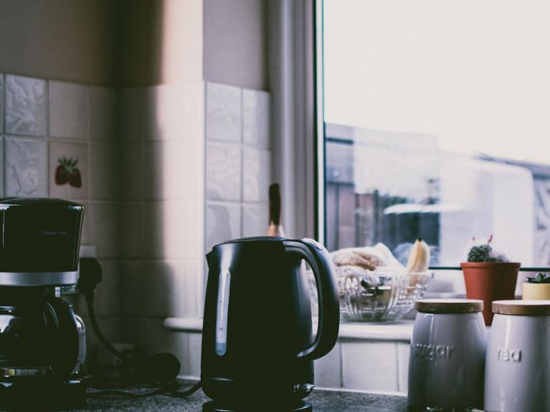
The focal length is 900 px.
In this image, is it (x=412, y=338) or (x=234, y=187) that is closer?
(x=412, y=338)

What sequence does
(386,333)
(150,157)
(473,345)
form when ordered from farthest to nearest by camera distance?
(150,157) → (386,333) → (473,345)

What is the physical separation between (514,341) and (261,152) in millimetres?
861

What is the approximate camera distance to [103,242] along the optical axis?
196 cm

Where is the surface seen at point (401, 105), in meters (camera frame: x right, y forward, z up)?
(0.28, 1.96, 0.22)

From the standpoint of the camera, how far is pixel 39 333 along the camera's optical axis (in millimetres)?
1503

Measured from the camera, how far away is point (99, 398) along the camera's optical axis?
1.63 metres

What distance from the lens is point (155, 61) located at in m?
1.97

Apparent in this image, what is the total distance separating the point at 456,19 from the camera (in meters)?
1.90

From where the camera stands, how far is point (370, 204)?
6.54 ft

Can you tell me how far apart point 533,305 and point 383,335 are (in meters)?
0.40

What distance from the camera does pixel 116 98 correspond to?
201 centimetres

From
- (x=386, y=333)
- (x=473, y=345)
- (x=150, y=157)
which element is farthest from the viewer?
(x=150, y=157)

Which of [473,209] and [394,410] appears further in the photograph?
[473,209]

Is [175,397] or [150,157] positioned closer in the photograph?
[175,397]

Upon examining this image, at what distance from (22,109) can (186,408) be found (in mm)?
707

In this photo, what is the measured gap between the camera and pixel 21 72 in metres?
1.82

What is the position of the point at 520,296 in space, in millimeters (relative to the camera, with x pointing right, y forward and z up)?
(488, 1776, -180)

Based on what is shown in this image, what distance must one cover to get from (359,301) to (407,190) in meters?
0.32

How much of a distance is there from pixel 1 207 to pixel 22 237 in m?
0.06

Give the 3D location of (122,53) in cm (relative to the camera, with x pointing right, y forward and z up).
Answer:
(-34, 202, 34)

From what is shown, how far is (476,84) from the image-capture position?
74.0 inches

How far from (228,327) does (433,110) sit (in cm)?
79
